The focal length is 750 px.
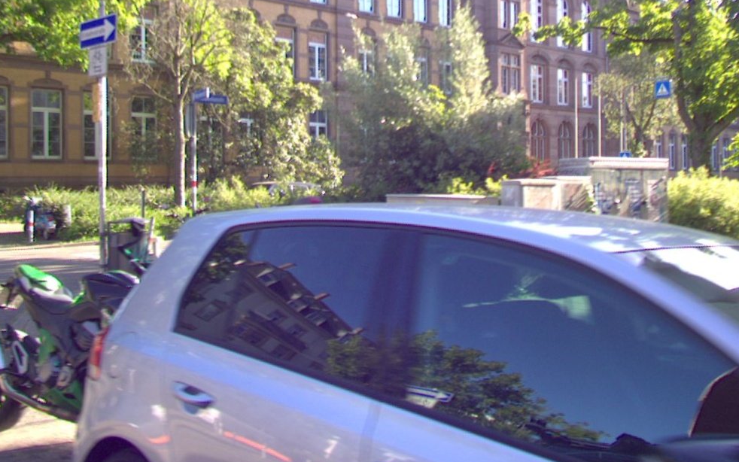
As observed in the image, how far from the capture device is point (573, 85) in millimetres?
55601

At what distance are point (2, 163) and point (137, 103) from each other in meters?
7.87

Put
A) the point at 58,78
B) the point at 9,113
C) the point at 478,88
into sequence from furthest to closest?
1. the point at 9,113
2. the point at 58,78
3. the point at 478,88

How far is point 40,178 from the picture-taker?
32.1 metres

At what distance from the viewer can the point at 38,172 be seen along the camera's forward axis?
32024 mm

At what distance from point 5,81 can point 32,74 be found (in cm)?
115

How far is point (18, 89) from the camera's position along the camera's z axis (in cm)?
3138

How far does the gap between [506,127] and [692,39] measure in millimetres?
15713

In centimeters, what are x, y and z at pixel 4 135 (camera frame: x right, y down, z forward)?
(-1850, -473, 3776)

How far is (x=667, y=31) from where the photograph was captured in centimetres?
2411

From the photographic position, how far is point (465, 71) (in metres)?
10.8

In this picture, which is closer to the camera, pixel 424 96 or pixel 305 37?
pixel 424 96

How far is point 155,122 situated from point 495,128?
27443 millimetres

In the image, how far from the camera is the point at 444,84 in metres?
11.6

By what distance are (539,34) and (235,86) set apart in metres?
12.7

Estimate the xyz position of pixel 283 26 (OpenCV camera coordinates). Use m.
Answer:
(-4.64, -10.75, 39.82)

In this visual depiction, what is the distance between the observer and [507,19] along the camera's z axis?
4868 centimetres

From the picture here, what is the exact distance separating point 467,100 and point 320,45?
32233 mm

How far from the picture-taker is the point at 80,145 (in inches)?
1302

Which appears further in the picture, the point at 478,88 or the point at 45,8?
the point at 45,8

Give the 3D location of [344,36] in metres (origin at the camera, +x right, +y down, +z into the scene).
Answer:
(-1.45, -10.79, 41.96)

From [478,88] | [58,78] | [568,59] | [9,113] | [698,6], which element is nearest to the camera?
[478,88]
